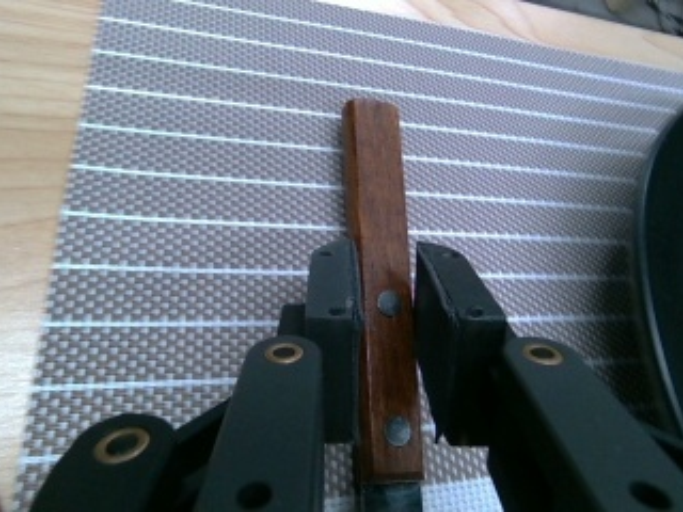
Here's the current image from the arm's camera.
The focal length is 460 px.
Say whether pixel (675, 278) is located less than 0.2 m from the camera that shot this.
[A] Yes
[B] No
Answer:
[A] Yes
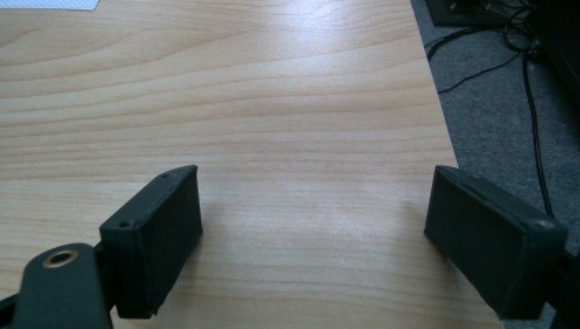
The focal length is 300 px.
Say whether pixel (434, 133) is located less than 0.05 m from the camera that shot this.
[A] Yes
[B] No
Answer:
[B] No
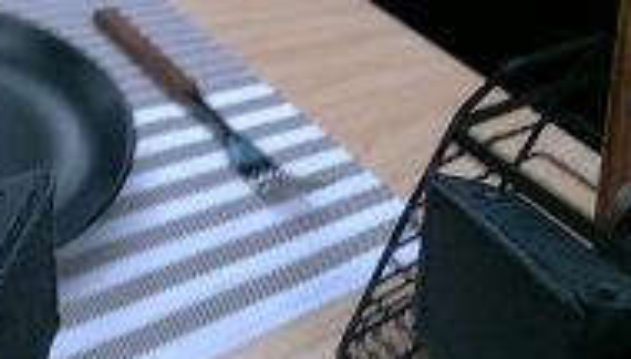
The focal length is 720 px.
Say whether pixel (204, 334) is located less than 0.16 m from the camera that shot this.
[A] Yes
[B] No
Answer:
[B] No
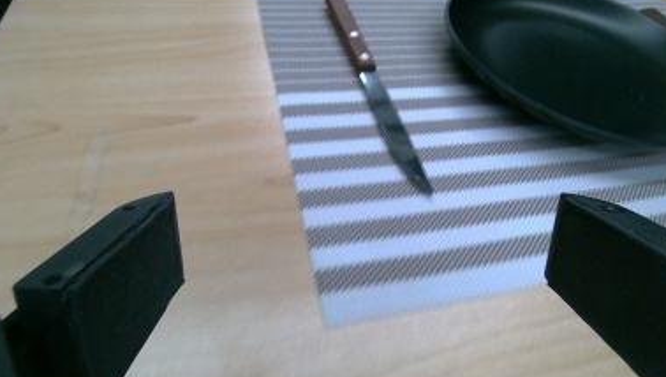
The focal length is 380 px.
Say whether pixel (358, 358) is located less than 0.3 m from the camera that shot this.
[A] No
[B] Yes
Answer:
[B] Yes
